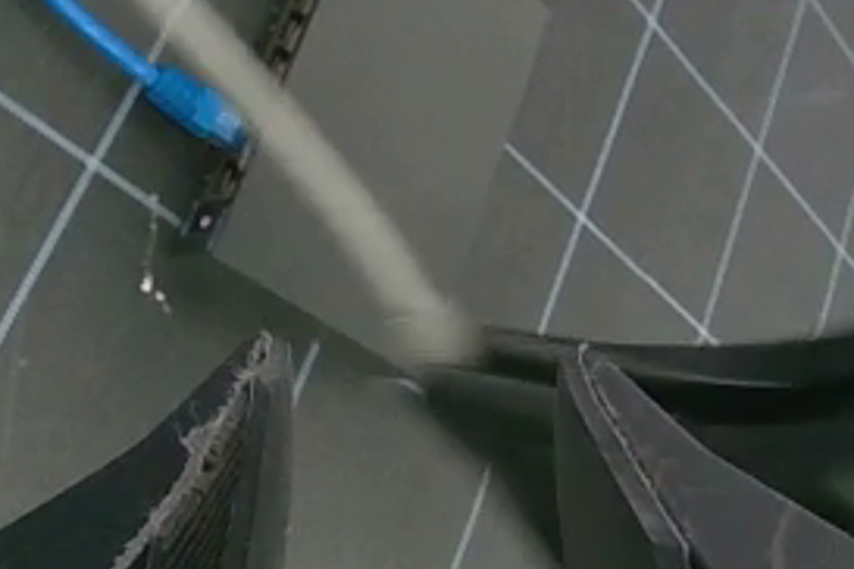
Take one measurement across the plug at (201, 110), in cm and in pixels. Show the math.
Physical size ≈ 3.4 cm
Edge pixels: (154, 79), (245, 140)
Apparent size = sqrt((245 - 154)^2 + (140 - 79)^2) = 110 px
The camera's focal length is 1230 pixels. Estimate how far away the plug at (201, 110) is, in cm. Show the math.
Distance from the camera = focal length * physical size / apparent size = 1230 * 3.4 / 110 = 38.0 cm
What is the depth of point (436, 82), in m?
0.438
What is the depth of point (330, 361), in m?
0.433
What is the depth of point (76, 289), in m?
0.365
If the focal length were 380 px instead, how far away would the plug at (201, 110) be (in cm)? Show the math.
Distance from the camera = focal length * physical size / apparent size = 380 * 3.4 / 110 = 11.7 cm
